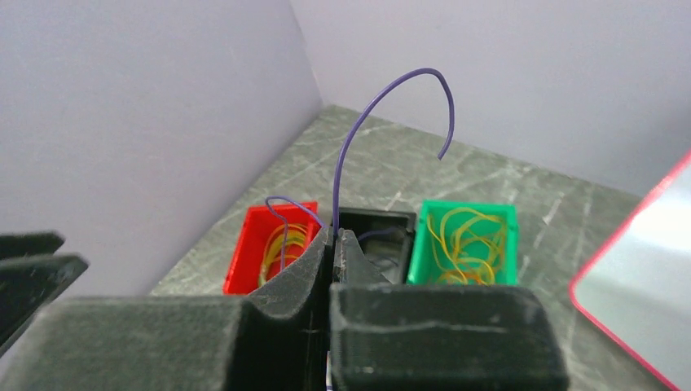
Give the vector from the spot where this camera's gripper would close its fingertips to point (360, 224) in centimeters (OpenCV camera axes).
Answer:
(1.8, 2.6, 36.6)

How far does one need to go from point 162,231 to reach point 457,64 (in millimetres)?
569

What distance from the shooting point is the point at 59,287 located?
0.685 ft

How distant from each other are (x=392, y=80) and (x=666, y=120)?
1.303 feet

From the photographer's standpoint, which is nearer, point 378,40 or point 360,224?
point 360,224

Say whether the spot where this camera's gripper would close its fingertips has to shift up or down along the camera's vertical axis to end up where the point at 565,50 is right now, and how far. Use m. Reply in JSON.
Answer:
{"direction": "up", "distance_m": 0.192}

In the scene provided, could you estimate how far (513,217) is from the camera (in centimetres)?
44.0

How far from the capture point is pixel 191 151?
2.021 ft

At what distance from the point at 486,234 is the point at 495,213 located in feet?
0.182

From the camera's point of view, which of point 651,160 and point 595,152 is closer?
point 651,160

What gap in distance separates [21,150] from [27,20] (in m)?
0.154

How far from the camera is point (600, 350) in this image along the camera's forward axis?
15.73 inches

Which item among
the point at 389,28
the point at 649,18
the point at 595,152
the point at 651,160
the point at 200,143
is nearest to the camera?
the point at 649,18

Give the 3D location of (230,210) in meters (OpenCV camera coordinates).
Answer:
(-0.238, 0.033, 0.689)

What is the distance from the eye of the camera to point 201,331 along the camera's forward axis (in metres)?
0.032

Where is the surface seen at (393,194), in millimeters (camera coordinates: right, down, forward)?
(72, 1, 609)

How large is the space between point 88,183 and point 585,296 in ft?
2.230

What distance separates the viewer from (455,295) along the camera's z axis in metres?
0.034

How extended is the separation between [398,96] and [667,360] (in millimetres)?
525

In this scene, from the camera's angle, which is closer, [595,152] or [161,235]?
[595,152]

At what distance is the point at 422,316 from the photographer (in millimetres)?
33

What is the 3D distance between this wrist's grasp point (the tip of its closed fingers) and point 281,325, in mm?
104

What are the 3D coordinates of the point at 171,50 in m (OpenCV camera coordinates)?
(-0.274, -0.219, 0.533)

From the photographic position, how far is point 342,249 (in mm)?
116

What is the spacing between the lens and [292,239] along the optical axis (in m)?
0.590

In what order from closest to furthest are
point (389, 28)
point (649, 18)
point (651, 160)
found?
point (649, 18) < point (651, 160) < point (389, 28)

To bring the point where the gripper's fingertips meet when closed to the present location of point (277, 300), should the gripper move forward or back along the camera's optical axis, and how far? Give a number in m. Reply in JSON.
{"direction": "back", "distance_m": 0.073}
